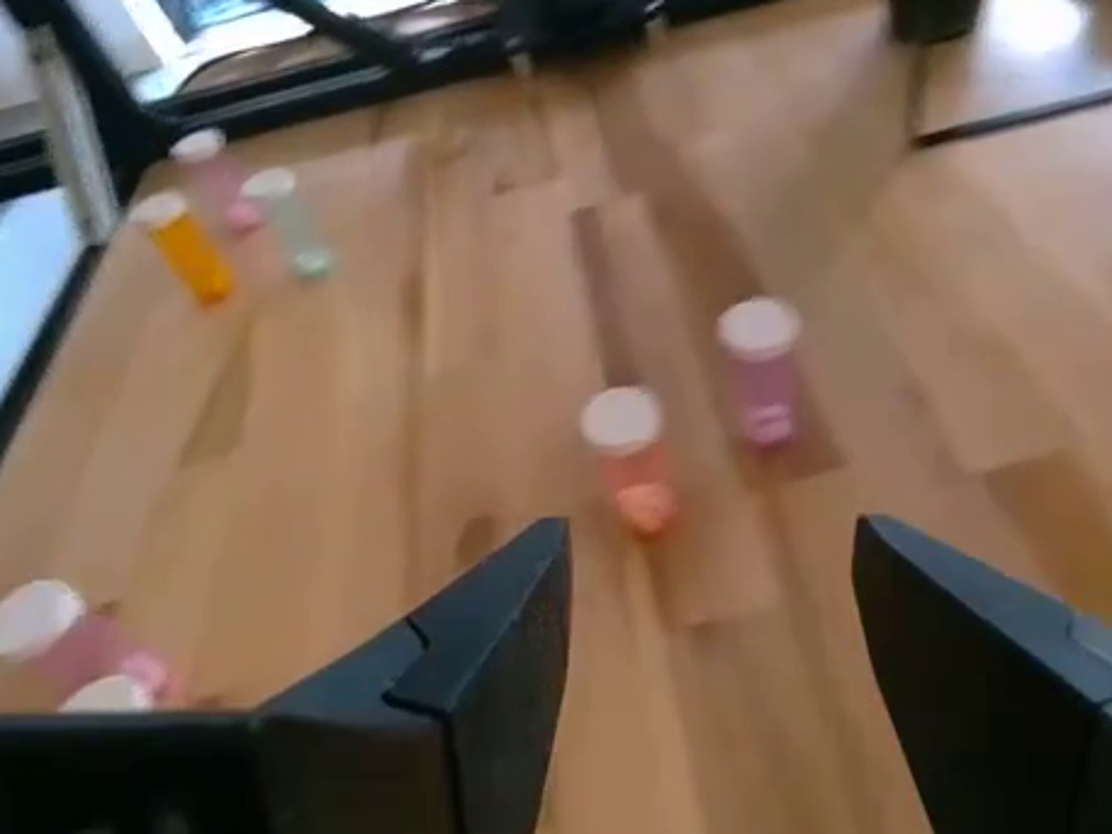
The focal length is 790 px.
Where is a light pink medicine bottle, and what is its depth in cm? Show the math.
Pixel: (621, 414)
Edge pixels: (600, 467), (665, 456)
Size in the image = √((665 − 600)² + (467 − 456)²) = 66 px
Actual size ≈ 2.3 cm
Distance = focal length × actual size ÷ size in the image = 790 × 2.3 ÷ 66 = 27.5 cm
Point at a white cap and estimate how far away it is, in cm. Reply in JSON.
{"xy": [37, 613], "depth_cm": 25.8}
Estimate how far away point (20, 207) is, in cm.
60.5
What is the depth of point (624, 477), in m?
0.28
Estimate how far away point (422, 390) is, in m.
0.39
